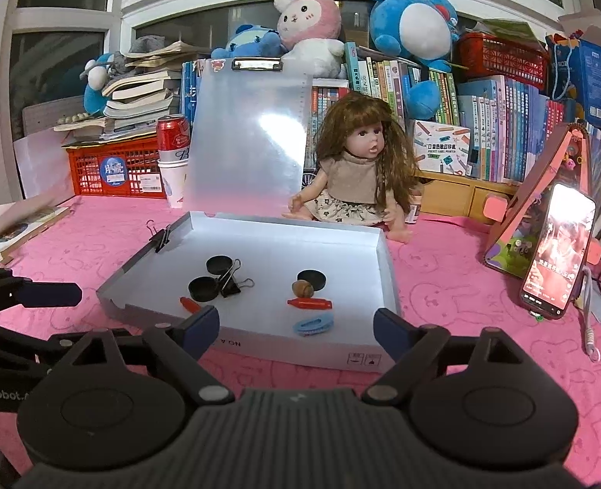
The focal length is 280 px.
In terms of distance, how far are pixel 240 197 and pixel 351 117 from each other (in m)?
0.238

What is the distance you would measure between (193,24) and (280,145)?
571 millimetres

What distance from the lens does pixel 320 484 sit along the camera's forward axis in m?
0.033

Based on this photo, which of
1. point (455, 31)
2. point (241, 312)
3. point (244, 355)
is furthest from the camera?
point (455, 31)

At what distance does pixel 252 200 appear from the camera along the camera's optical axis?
50.7 cm

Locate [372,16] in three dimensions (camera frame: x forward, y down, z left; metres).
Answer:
(0.450, -0.474, -0.151)

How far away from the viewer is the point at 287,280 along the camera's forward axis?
335 mm

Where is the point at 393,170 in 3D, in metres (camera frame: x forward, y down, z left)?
(0.445, -0.120, -0.152)

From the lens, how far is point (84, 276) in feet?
1.032

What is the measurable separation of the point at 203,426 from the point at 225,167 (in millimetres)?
508

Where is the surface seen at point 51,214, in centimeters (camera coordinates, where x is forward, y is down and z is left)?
(47.2, -6.6, 56.5)

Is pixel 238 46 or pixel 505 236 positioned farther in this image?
pixel 238 46

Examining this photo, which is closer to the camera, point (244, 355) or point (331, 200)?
point (244, 355)

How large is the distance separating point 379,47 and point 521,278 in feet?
1.606

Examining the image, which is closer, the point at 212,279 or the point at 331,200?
the point at 212,279

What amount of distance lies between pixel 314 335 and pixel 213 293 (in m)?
0.117

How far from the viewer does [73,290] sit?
170 millimetres

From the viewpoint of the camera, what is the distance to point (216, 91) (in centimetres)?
49.0

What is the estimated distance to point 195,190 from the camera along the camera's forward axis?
0.508 m

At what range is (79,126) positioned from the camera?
498 mm

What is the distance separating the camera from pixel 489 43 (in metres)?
0.387

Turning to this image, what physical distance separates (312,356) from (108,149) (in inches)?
26.20

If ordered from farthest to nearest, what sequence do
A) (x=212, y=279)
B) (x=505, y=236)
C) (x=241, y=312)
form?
(x=505, y=236) > (x=212, y=279) > (x=241, y=312)
